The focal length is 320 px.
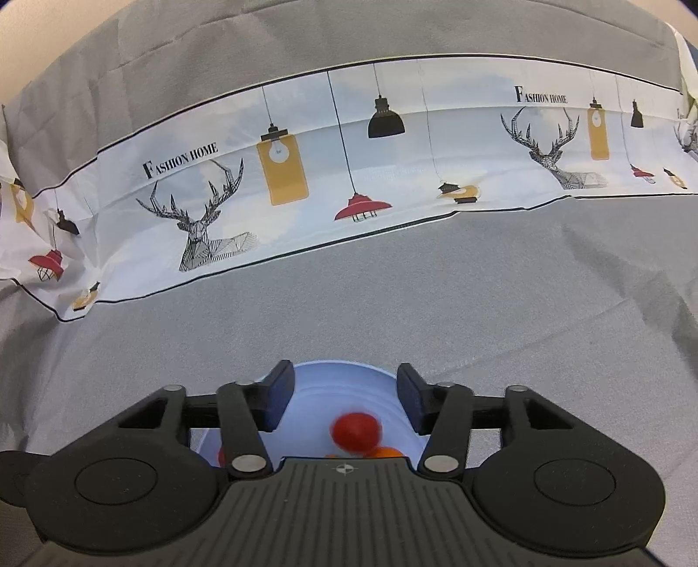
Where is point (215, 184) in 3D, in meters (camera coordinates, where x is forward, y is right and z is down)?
(0.465, -0.204, -0.168)

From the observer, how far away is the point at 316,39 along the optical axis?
36.3 centimetres

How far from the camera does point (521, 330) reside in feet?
0.901

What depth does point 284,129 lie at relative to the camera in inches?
17.10

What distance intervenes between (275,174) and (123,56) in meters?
0.338

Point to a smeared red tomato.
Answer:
(356,431)

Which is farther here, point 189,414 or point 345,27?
point 345,27

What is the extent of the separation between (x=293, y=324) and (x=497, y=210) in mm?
301

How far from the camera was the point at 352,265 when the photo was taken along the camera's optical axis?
370 millimetres

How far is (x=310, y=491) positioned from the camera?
0.050 meters

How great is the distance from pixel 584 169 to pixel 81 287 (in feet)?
3.069

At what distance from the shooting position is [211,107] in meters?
0.395

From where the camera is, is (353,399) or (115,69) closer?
(353,399)

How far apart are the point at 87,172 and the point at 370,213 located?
18.78 inches

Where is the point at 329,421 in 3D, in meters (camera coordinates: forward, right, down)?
(0.243, -0.013, 0.102)

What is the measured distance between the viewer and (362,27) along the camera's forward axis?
1.170 feet

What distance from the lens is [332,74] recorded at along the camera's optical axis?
39.7 centimetres

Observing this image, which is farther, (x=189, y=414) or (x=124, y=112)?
(x=124, y=112)
